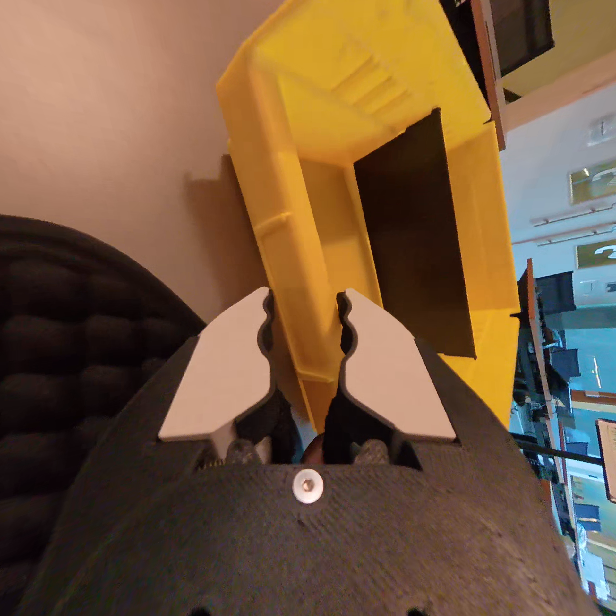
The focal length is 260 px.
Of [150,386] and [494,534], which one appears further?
[150,386]

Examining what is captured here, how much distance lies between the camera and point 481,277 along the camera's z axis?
30.7 cm

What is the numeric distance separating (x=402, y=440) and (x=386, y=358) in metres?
0.03

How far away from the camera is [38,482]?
0.07 m

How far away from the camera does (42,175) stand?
0.09m

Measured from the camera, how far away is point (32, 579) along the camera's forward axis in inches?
2.72

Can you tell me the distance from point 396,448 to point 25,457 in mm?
99

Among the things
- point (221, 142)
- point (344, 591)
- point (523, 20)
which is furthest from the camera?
point (523, 20)

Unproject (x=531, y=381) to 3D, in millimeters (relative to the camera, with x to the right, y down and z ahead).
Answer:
(1847, 605, 2133)

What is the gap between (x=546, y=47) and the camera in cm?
153.2

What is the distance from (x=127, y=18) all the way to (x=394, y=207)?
0.19m

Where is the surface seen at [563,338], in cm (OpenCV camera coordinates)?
(414.7, 50.2, 418.8)

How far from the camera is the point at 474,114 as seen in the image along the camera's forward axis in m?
0.22

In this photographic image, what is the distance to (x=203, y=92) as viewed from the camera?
143mm

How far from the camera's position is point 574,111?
9.947 ft

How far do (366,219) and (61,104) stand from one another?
204 mm

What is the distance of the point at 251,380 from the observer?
76 mm

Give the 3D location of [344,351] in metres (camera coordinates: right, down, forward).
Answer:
(0.015, 0.018, 0.108)

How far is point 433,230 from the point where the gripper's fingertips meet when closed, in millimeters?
127

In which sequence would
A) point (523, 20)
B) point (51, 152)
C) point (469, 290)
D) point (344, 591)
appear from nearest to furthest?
point (344, 591)
point (51, 152)
point (469, 290)
point (523, 20)

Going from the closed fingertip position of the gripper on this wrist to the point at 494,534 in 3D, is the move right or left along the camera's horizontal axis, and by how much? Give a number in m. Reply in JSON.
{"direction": "right", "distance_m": 0.032}

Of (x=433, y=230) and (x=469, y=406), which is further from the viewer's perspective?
(x=433, y=230)

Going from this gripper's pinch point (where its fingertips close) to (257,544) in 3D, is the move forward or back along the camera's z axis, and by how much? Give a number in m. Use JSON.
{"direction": "back", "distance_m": 0.102}

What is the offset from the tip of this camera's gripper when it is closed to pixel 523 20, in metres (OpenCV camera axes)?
(1.257, -1.669, 1.361)

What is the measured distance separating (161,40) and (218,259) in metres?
0.11

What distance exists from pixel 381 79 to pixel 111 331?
17.8 cm

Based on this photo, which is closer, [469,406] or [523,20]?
[469,406]
